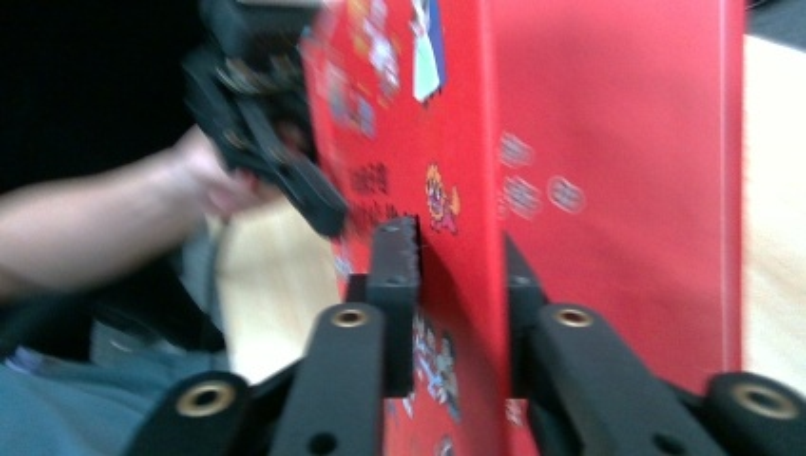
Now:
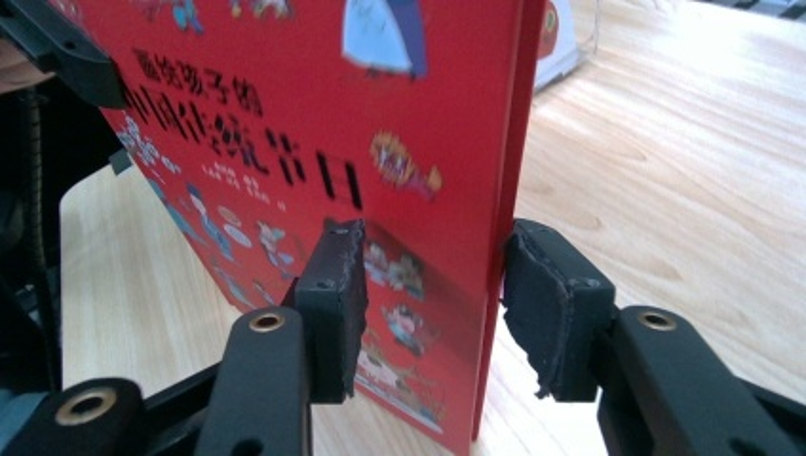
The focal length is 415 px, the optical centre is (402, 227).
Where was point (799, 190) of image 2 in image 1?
out of view
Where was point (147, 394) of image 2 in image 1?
hidden
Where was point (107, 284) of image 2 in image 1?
[265, 283]
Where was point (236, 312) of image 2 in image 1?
hidden
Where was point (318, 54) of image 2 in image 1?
moved
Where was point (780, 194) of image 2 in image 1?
out of view
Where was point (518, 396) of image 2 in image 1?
hidden
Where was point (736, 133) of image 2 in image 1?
out of view
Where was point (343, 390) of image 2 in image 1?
on the gripper
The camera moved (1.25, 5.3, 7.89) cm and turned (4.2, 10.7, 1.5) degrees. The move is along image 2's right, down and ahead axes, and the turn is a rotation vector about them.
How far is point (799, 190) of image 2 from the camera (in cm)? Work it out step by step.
Match in image 1: out of view, so can't triangulate
Estimated depth ≈ 23.6 cm
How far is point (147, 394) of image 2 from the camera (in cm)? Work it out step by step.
Match in image 1: hidden, so can't triangulate
Estimated depth ≈ 26.6 cm
